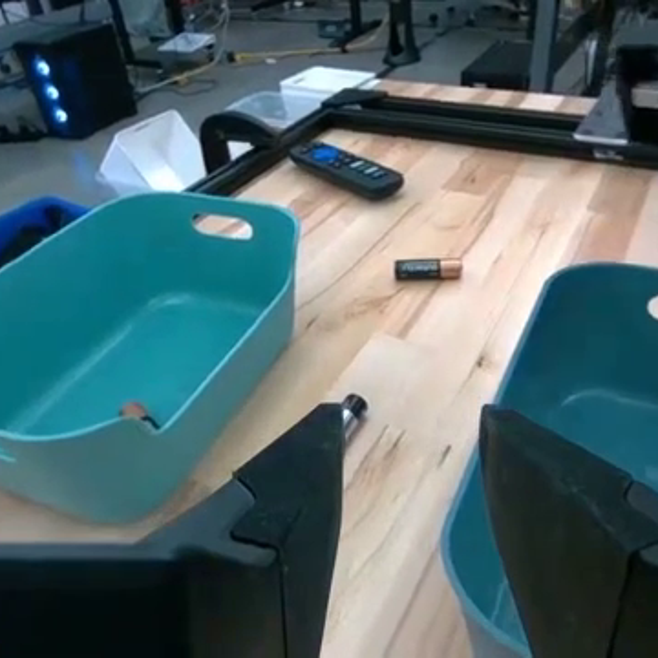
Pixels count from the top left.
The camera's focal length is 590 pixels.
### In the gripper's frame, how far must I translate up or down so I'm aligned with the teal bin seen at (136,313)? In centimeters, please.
Down: 7.3 cm.

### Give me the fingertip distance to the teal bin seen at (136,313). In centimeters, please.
Around 35.2 cm.

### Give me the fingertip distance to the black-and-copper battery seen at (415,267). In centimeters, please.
Around 33.4 cm.

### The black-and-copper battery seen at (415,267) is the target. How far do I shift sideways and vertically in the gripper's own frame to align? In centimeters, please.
Right: 3.1 cm, down: 4.7 cm.

